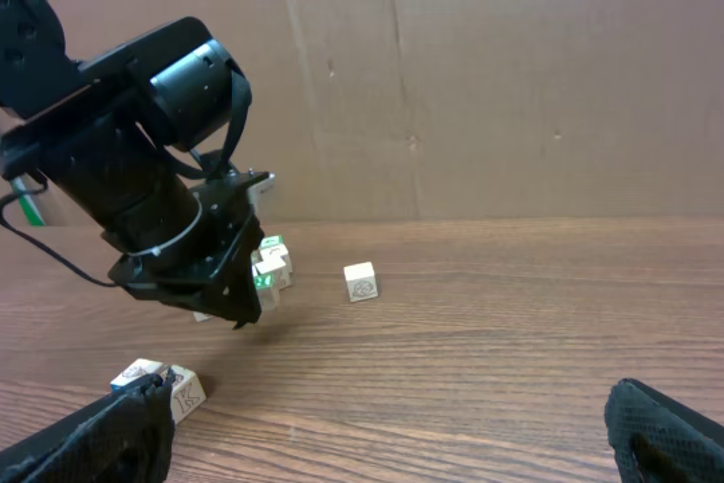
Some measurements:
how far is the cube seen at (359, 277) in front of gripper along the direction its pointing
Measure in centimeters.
33.1
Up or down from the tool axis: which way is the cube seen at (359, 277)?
down
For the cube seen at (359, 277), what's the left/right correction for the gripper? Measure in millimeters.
44 left
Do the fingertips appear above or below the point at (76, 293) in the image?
below
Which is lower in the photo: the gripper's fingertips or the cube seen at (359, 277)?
the gripper's fingertips
